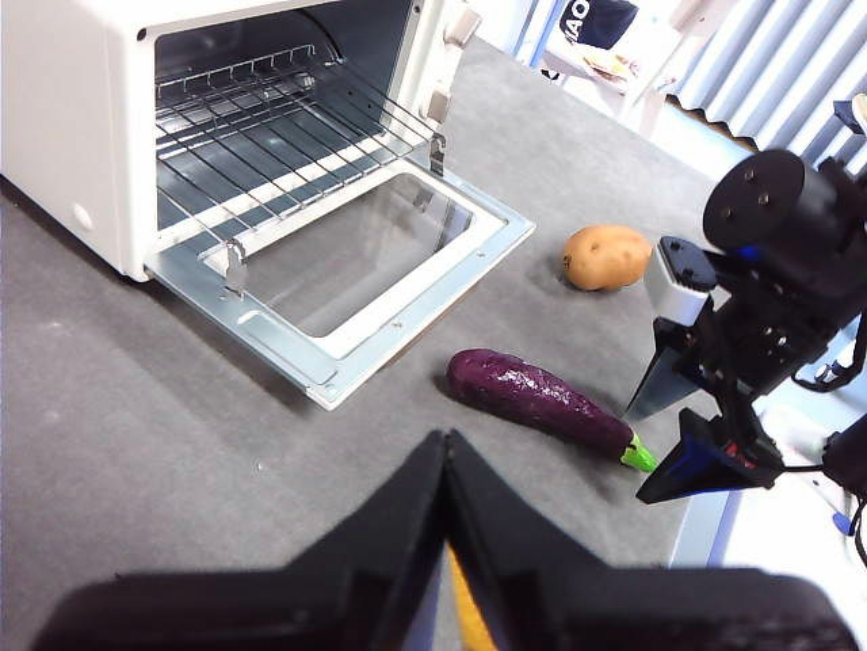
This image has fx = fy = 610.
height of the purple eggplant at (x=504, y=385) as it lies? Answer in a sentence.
It stands 3.7 cm high.
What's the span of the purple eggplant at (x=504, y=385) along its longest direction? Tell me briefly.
14.9 cm end to end.
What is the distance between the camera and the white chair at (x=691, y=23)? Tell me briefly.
About 166.3 cm.
